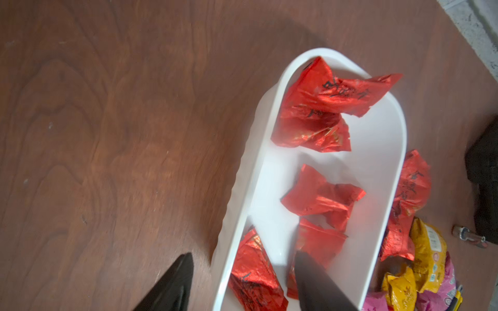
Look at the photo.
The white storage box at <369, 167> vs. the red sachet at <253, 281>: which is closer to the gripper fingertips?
the red sachet
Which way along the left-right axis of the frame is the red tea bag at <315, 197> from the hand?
right
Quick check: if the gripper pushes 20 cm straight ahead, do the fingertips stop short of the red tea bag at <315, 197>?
nope
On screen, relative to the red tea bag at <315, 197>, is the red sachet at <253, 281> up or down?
down
